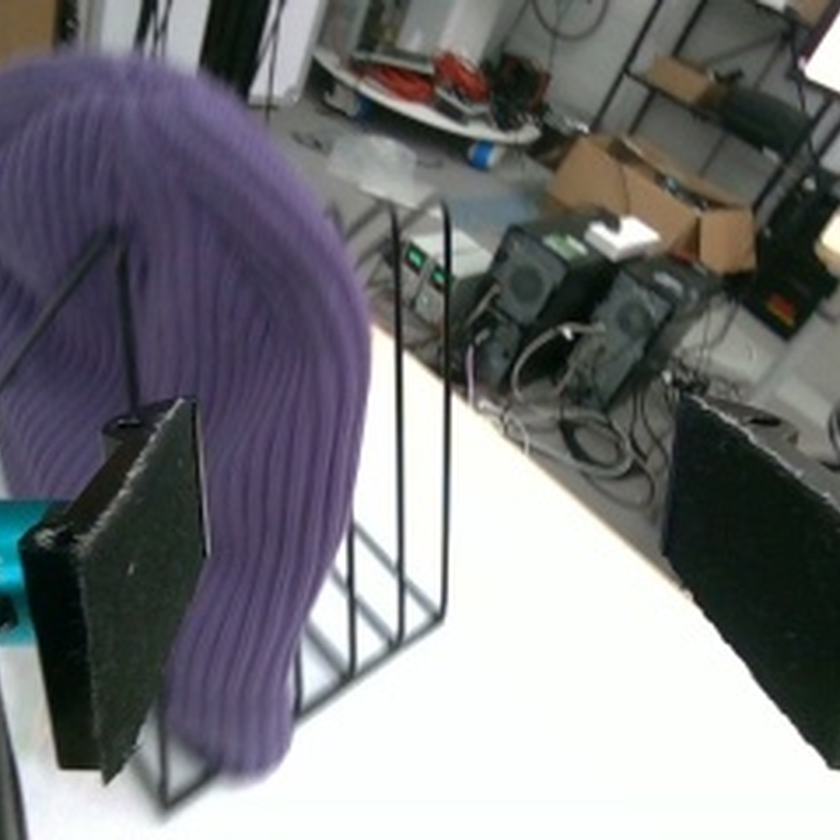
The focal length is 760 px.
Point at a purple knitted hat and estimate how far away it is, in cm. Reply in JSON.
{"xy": [103, 145], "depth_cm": 19.7}
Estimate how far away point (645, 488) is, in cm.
165.1
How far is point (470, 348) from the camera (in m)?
1.771
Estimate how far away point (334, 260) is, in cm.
18.9
